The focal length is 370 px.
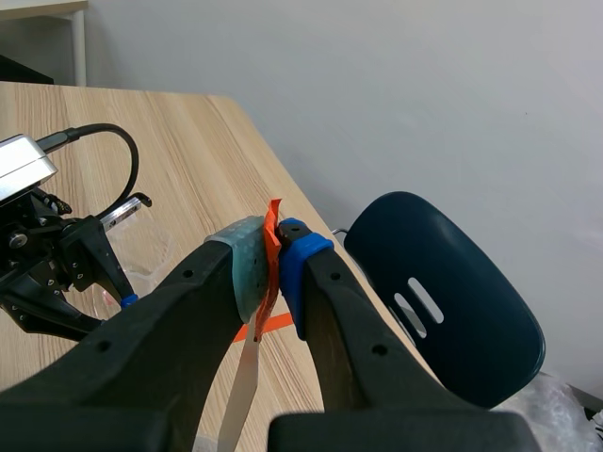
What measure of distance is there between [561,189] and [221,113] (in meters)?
0.998

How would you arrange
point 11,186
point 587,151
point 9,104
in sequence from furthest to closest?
point 587,151 → point 9,104 → point 11,186

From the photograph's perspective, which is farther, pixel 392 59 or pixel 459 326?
pixel 392 59

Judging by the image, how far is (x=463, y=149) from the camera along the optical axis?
109.7cm

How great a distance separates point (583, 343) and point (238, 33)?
1.674 meters

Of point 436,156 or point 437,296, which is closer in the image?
point 437,296

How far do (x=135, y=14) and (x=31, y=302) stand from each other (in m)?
1.242

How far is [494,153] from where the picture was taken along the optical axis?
3.534 ft

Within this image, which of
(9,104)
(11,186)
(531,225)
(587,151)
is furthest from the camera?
(531,225)

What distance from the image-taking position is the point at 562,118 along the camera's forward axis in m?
0.974

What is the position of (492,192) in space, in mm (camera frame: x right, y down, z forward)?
(580, -99, 1150)

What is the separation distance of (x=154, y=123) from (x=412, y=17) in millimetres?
699

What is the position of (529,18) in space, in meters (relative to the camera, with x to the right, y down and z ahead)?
(0.535, -0.495, 0.874)

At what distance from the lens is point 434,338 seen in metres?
0.746

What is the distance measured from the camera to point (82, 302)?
46.1 cm

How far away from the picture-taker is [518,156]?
1063 millimetres

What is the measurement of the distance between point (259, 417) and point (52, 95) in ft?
2.446

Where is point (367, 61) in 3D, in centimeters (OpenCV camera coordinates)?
(17.0, -45.9, 103.7)

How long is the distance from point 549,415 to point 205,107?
5.569ft

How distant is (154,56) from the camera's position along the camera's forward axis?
1.224m

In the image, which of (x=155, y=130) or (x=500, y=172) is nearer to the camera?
(x=155, y=130)

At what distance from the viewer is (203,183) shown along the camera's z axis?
0.700 metres

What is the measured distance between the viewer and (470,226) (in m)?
1.241
